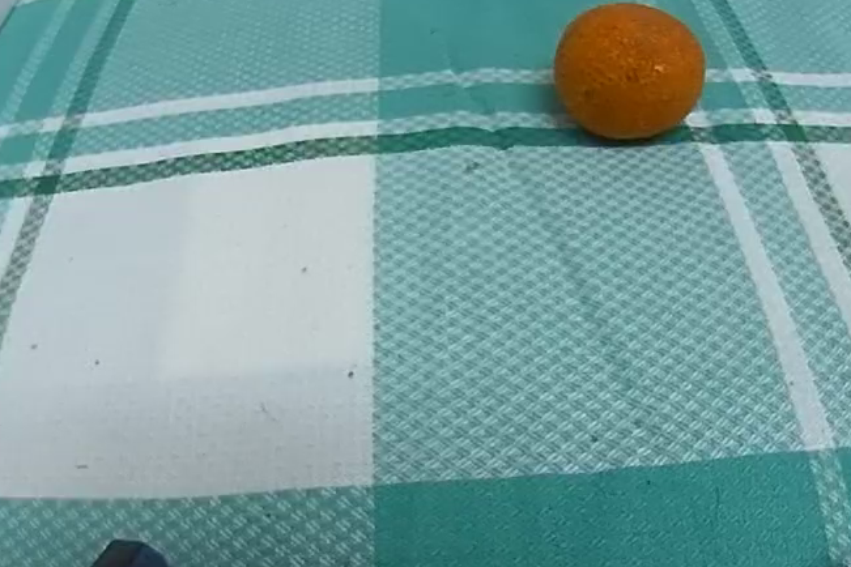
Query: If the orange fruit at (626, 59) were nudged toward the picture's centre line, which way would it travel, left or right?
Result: left
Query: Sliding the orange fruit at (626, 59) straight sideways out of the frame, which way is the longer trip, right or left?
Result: left
